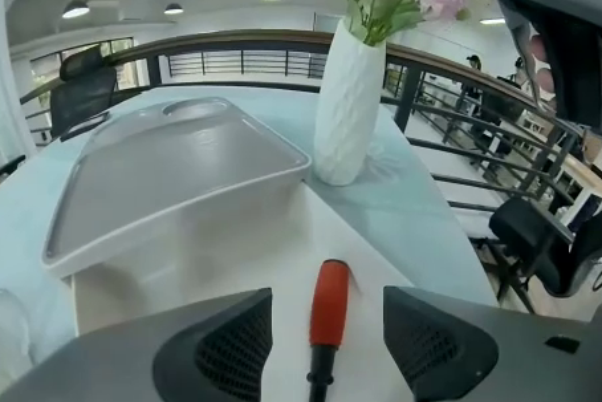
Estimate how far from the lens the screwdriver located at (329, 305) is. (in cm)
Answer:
12.2 centimetres.
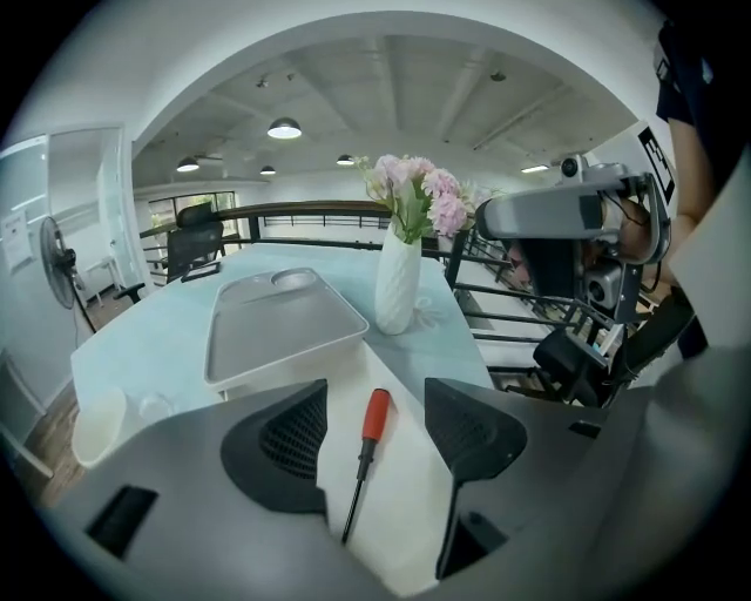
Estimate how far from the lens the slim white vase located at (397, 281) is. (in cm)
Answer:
27.7 centimetres.
